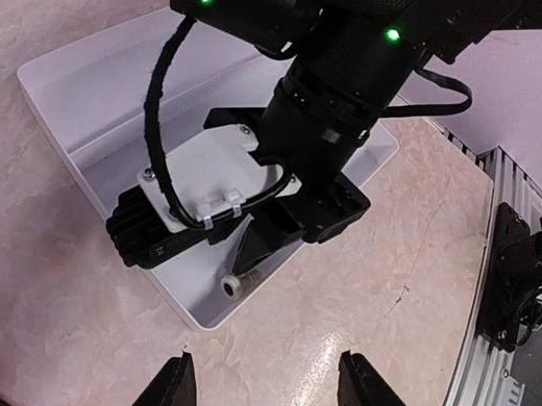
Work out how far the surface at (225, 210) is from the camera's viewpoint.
160 millimeters.
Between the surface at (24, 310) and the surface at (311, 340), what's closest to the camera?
The surface at (24, 310).
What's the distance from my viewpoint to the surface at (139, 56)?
337 millimeters.
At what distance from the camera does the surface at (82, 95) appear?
298 millimeters.
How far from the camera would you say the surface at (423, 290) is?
341 millimeters.
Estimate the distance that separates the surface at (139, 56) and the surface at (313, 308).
292 millimeters.
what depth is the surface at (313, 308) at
294 millimeters.
